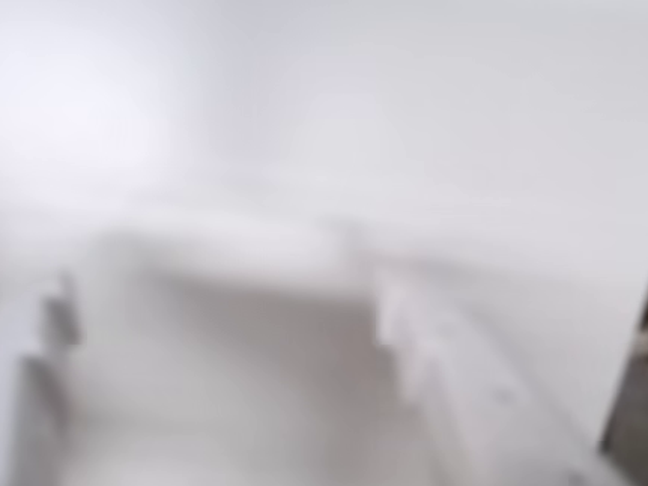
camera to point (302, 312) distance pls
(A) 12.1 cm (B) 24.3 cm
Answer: B
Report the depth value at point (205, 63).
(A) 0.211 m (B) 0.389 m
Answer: A
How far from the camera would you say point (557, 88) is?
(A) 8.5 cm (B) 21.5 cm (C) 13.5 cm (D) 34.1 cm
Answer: B
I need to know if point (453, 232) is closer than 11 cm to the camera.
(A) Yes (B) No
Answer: B
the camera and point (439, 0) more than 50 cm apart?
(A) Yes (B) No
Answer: B
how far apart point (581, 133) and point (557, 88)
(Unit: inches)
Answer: 0.4 in
